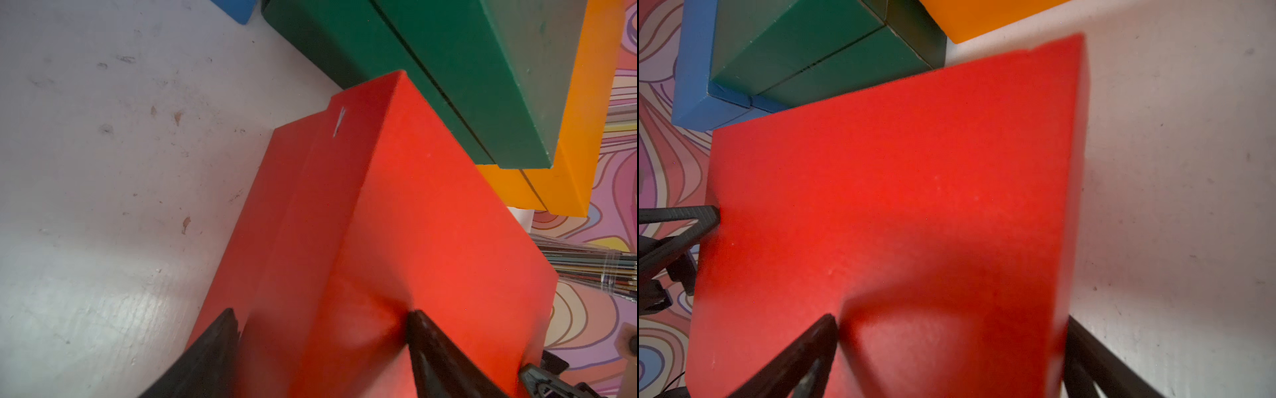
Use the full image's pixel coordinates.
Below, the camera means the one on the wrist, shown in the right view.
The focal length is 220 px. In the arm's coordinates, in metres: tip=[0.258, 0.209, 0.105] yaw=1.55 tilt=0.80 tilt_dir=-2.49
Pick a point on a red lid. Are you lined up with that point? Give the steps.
Red lid: pixel (897, 173)
Where the gripper would land, going straight down: (949, 325)
Error right in the image ≈ -0.012 m
Error up in the image ≈ 0.060 m
Image right, in the arm's axes = (cos(yaw), sin(yaw)) = (cos(1.55), sin(1.55)) = (0.021, 1.000)
Image up, in the arm's axes = (-sin(yaw), cos(yaw)) = (-1.000, 0.021)
Move = error right · image right + error up · image up = -0.012 · (0.021, 1.000) + 0.060 · (-1.000, 0.021) = (-0.060, -0.011) m
Goal = tip + move = (0.258, 0.209) + (-0.060, -0.011) = (0.198, 0.198) m
Length of the move = √((-0.060)² + (-0.011)²) = 0.061 m
Lined up (within 0.02 m)? 0.061 ≥ 0.02, so no
